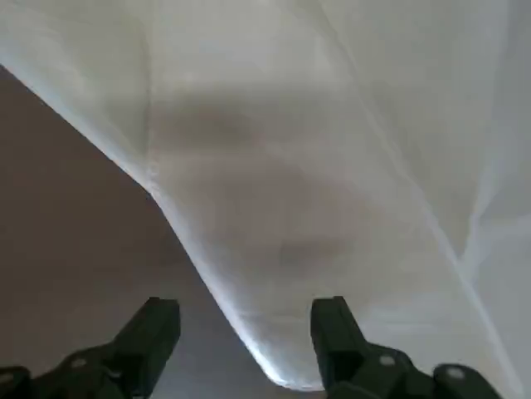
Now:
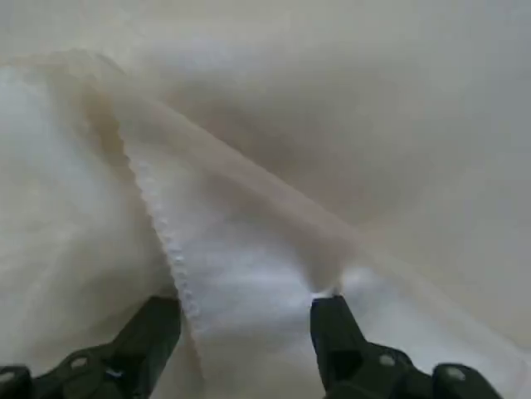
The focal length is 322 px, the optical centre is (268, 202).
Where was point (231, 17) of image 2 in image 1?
out of view
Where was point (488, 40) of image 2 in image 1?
out of view
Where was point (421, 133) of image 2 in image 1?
out of view
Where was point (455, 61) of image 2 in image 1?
out of view
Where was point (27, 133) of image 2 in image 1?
out of view
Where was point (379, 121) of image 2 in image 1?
out of view
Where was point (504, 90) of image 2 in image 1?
out of view
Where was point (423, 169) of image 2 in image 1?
out of view
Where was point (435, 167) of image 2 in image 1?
out of view
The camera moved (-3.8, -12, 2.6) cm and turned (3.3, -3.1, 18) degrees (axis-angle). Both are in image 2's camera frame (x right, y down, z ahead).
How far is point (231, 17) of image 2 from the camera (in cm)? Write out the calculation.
Match in image 1: out of view, so can't triangulate
Depth by eye ≈ 12.6 cm
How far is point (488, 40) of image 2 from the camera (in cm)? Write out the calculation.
Match in image 1: out of view, so can't triangulate
Depth by eye ≈ 14.3 cm
